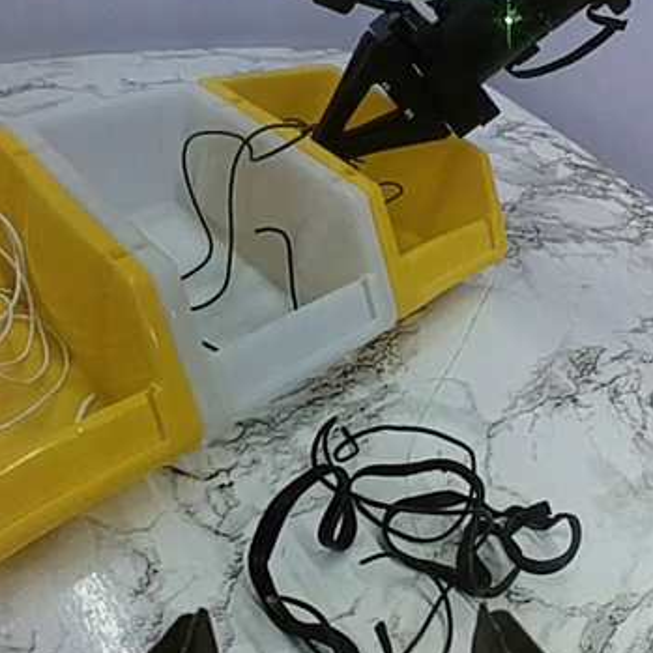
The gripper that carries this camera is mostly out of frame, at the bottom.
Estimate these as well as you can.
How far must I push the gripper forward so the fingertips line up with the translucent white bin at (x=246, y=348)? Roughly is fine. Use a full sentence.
Along the tool axis, the translucent white bin at (x=246, y=348) sits beyond the tool tip by 16 centimeters.
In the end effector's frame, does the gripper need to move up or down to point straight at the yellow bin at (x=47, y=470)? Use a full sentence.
For pointing at the yellow bin at (x=47, y=470), the required vertical shift in the gripper's own frame is down.
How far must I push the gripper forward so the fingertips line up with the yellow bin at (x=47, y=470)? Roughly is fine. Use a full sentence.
Along the tool axis, the yellow bin at (x=47, y=470) sits beyond the tool tip by 9 centimeters.
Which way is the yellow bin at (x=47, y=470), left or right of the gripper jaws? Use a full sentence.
The yellow bin at (x=47, y=470) is positioned to the gripper's left.
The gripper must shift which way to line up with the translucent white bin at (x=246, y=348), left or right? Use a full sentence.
To center on the translucent white bin at (x=246, y=348), the arm must translate left.
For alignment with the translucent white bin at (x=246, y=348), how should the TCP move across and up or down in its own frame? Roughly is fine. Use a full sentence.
The sideways and vertical offset from the gripper's axis to the translucent white bin at (x=246, y=348) is 4 centimeters left and 3 centimeters down.
